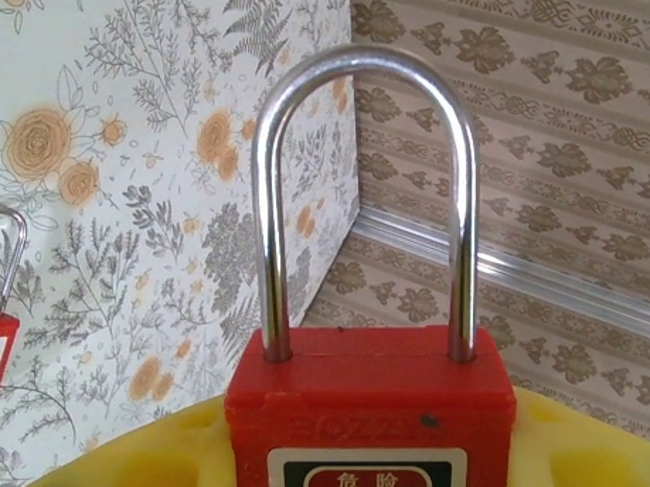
Q1. Depth to point 325,348, please. Use mm.
A1. approximately 87mm

Q2. Depth to point 463,172, please. Use mm.
A2. approximately 79mm

Q3. Depth to point 463,350, please. Use mm.
A3. approximately 82mm

Q4. Depth to point 506,30, please. Use mm.
A4. approximately 598mm

Q5. Depth to point 577,60, please. Use mm.
A5. approximately 588mm

Q6. Depth to point 561,85, please. Use mm.
A6. approximately 625mm

Q7. Compute the depth of point 516,67 in camera coordinates. Use mm.
A7. approximately 632mm

